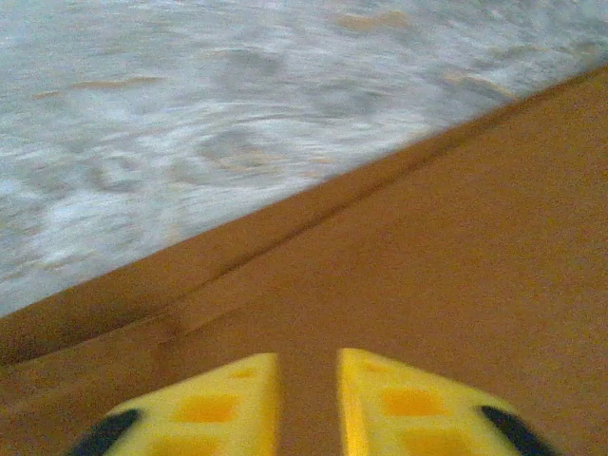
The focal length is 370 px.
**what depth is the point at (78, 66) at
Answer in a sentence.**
The camera sees the point at (78, 66) at a depth of 17.4 centimeters.

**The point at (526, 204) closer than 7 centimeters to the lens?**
No

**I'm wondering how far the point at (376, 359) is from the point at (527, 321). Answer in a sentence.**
As the crow flies, the point at (527, 321) to the point at (376, 359) is 12.1 centimeters.

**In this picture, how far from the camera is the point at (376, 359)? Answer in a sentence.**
In this image, the depth of the point at (376, 359) is roughly 8.3 centimeters.

